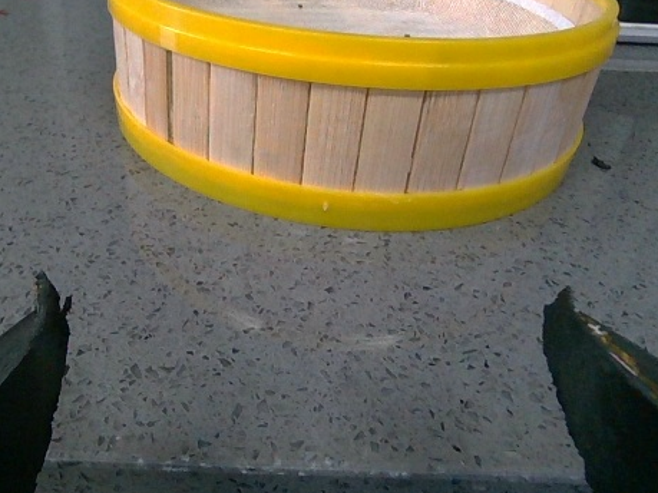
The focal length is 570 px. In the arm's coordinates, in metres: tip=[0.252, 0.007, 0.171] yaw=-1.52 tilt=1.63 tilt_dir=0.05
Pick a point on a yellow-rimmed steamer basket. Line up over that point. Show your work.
Yellow-rimmed steamer basket: at (293, 122)
Spot straight below the gripper: (284, 491)
Error right in the picture ≈ 0.006 m
Error up in the picture ≈ 0.095 m
Picture right, in the arm's axes = (cos(yaw), sin(yaw)) = (cos(-1.52), sin(-1.52)) = (0.051, -0.999)
Picture up, in the arm's axes = (-sin(yaw), cos(yaw)) = (0.999, 0.051)
Move = error right × picture right + error up × picture up = 0.006 × (0.051, -0.999) + 0.095 × (0.999, 0.051) = (0.095, -0.001) m
New position = tip + move = (0.252, 0.007) + (0.095, -0.001) = (0.347, 0.006) m
Distance to move = √(0.095² + (-0.001)²) = 0.095 m
Already lined up (within 0.02 m)? 0.095 ≥ 0.02, so no
